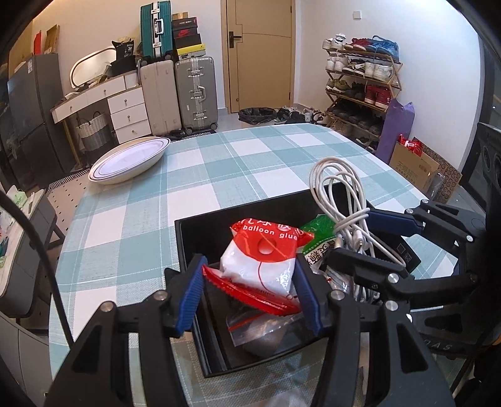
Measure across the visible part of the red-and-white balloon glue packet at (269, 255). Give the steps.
True size ≈ 4.1 cm
Opposite edges: (229, 243), (294, 264)
Size in pixels = √((294 - 229)² + (264 - 243)²) = 68 px
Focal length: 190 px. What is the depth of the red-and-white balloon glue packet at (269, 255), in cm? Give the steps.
Distance from the camera = focal length · true size / size in pixels = 190 · 4.1 / 68 = 11.5 cm
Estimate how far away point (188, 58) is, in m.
1.25
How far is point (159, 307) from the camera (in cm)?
6.6
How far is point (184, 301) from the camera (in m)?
0.07
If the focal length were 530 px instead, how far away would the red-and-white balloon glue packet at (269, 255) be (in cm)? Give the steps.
Distance from the camera = focal length · true size / size in pixels = 530 · 4.1 / 68 = 32.0 cm
